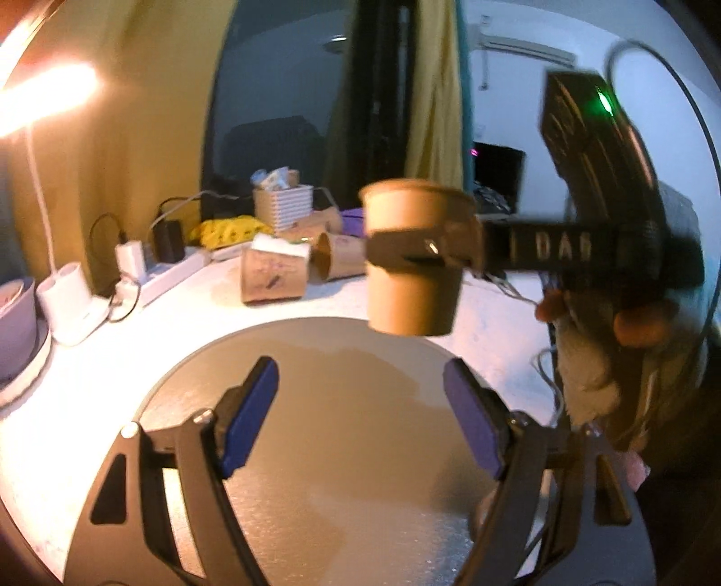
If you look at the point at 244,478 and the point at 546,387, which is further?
the point at 546,387

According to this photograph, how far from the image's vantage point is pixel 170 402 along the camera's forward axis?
0.18 m

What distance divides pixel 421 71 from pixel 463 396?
1.25 metres

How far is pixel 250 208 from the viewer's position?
0.57 meters

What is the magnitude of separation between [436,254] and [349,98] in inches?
47.97

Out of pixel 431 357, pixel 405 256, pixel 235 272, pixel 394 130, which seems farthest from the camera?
pixel 394 130

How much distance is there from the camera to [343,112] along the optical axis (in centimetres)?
103.3

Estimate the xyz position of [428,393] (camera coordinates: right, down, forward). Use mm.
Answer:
(61, 89, 222)

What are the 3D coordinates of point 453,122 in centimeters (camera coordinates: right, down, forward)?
(42.0, -75.1, 101.4)

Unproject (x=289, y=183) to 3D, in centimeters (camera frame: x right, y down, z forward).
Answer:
(-14.4, -22.4, 52.9)

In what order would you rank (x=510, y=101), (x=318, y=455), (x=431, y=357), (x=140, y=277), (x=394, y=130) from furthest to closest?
(x=510, y=101), (x=394, y=130), (x=140, y=277), (x=431, y=357), (x=318, y=455)

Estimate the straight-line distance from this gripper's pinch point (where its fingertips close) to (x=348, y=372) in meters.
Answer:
0.12

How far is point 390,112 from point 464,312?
1.01 meters

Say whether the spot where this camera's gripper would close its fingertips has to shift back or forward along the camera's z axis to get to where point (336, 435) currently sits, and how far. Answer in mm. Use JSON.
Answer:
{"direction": "forward", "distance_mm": 49}

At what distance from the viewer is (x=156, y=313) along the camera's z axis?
0.30 meters

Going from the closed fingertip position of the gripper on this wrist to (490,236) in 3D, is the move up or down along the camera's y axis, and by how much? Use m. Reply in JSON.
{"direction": "up", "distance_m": 0.052}

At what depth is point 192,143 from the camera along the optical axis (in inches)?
13.98

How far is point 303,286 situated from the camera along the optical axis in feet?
1.13

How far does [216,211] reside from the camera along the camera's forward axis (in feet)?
1.63

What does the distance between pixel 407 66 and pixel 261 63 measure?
680mm

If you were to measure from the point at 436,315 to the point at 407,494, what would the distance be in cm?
11.7

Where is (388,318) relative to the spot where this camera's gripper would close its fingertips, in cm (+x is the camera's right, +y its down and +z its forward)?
(1.6, -2.1, 1.1)

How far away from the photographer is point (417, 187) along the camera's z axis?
0.12 m

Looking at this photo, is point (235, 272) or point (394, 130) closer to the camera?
point (235, 272)

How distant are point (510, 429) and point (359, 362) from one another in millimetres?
194

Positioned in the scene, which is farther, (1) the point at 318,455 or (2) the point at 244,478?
(1) the point at 318,455

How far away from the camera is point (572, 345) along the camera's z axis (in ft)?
0.37
